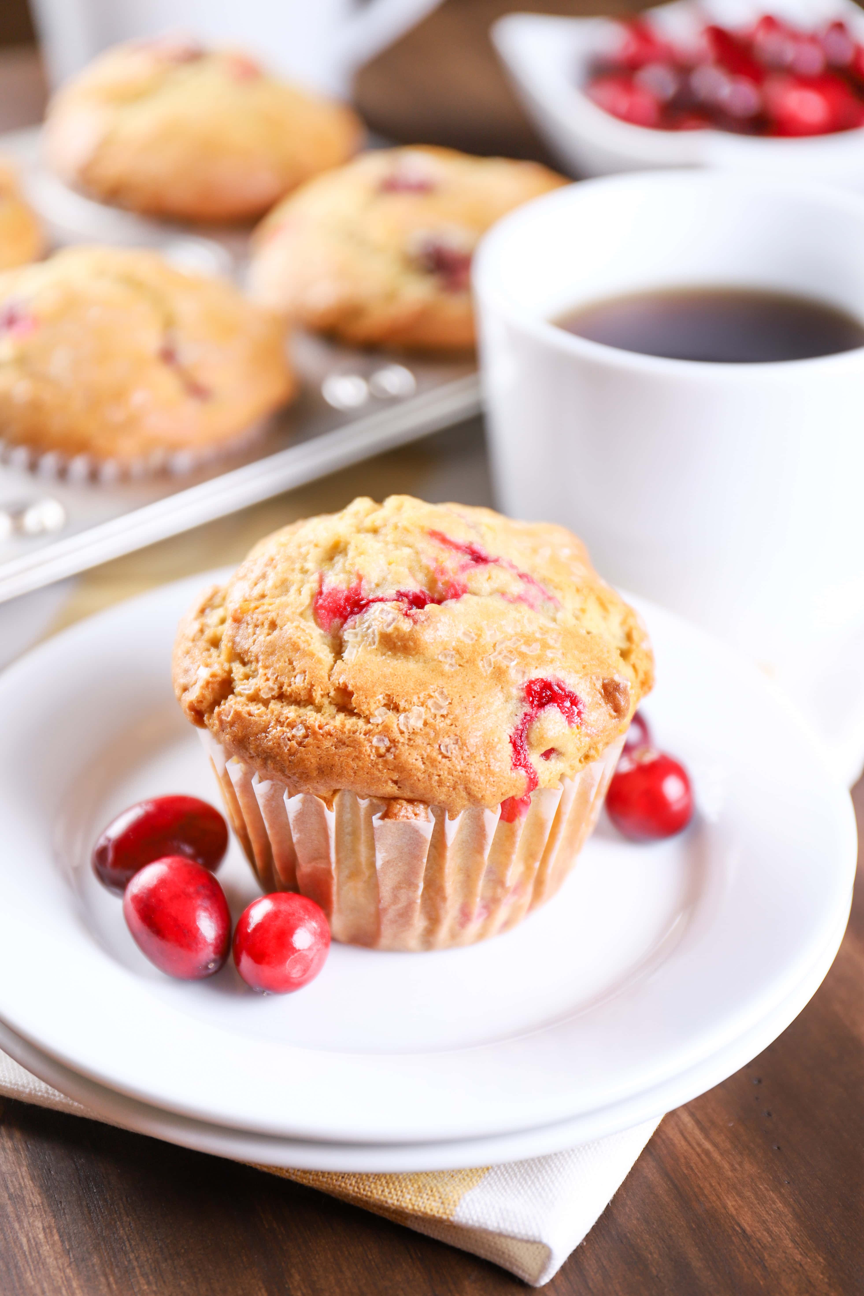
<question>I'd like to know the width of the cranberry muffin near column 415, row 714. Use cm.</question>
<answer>6.9cm</answer>
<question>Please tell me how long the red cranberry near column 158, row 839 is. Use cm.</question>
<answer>2.2cm</answer>
